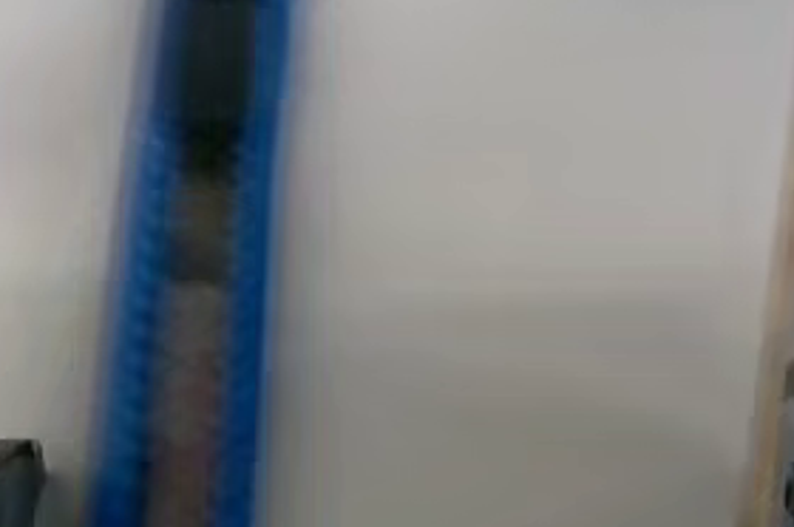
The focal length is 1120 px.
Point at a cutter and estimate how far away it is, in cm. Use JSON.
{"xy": [182, 446], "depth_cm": 10.2}
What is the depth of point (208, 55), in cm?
11.1
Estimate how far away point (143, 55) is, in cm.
11.9
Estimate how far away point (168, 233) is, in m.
0.11
